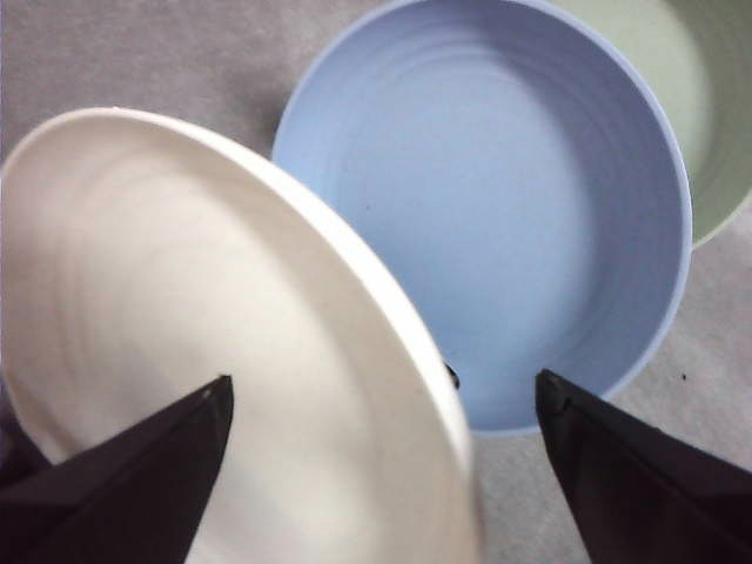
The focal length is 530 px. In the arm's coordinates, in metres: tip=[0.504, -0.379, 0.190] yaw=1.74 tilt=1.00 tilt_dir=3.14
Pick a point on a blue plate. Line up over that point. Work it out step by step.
Blue plate: at (489, 143)
Going straight down, the gripper lands at: (384, 391)
Gap right in the image ≈ 0.056 m
Gap up in the image ≈ 0.138 m
Image right, in the arm's axes = (cos(yaw), sin(yaw)) = (cos(1.74), sin(1.74)) = (-0.168, 0.986)
Image up, in the arm's axes = (-sin(yaw), cos(yaw)) = (-0.986, -0.168)
Move = gap right · image right + gap up · image up = 0.056 · (-0.168, 0.986) + 0.138 · (-0.986, -0.168) = (-0.145, 0.032) m
Target = tip + move = (0.504, -0.379) + (-0.145, 0.032) = (0.359, -0.347) m
Length of the move = √((-0.145)² + 0.032²) = 0.148 m
Lined up to begin with (within 0.02 m)? 0.148 ≥ 0.02, so no
